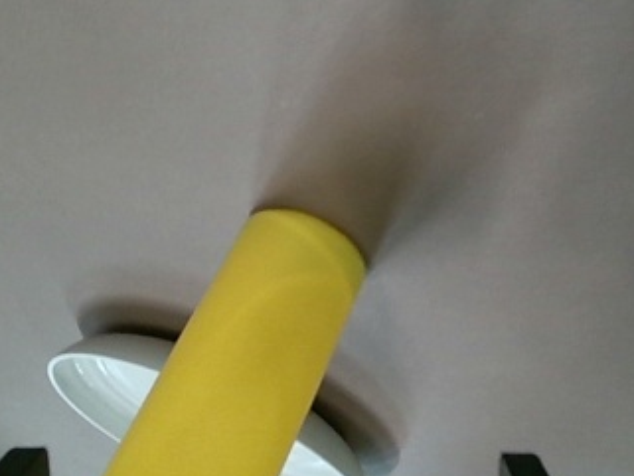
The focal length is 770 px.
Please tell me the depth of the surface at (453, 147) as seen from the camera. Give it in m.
0.202 meters
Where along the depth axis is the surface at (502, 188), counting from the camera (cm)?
20.9 centimeters
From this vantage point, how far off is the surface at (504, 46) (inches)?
6.6 inches
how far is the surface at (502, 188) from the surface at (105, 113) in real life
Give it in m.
0.133 meters
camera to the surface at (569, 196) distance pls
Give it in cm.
20.1 centimeters
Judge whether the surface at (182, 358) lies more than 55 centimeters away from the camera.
nope
